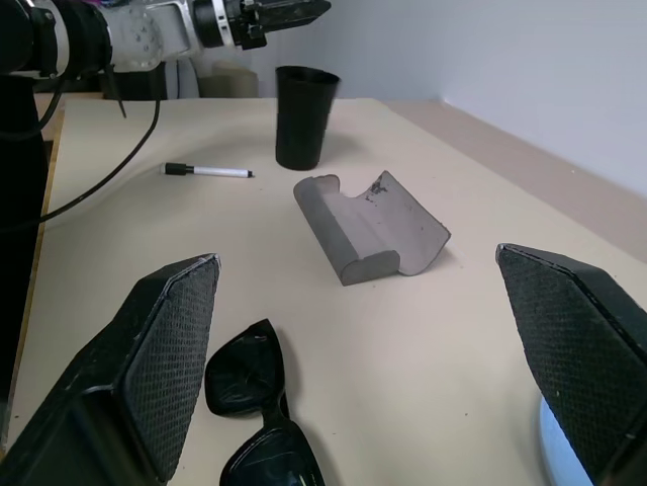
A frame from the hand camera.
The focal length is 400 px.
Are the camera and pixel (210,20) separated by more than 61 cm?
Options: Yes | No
No

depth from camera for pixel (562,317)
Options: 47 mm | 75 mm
75 mm

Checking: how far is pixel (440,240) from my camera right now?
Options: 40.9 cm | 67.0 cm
40.9 cm

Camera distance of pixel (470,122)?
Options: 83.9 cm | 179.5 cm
83.9 cm

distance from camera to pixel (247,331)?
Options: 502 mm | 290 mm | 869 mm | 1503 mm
290 mm

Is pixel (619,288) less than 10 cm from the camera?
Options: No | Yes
Yes

